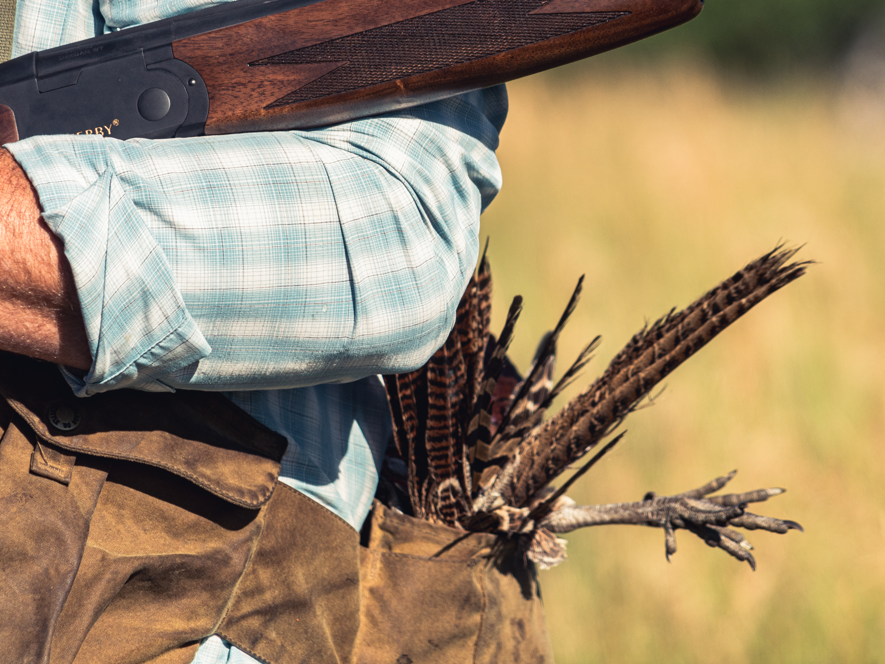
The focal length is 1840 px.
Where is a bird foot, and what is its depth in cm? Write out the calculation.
Location: (675, 517)
Opposite edges: (541, 523), (799, 526)
Span in pixels = √((799 - 541)² + (526 - 523)²) = 258 px
Physical span ≈ 12.7 cm
Depth = focal length × physical span / span in pixels = 1840 × 12.7 / 258 = 90.6 cm
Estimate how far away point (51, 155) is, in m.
0.72
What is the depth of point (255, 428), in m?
0.79
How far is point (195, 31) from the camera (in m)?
0.79
